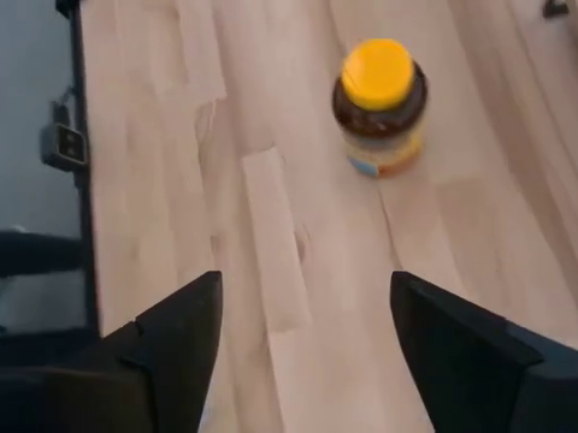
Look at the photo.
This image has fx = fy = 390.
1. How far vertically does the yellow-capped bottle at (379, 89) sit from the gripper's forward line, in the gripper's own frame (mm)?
up by 46 mm
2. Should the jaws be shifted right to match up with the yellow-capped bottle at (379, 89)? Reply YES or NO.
YES
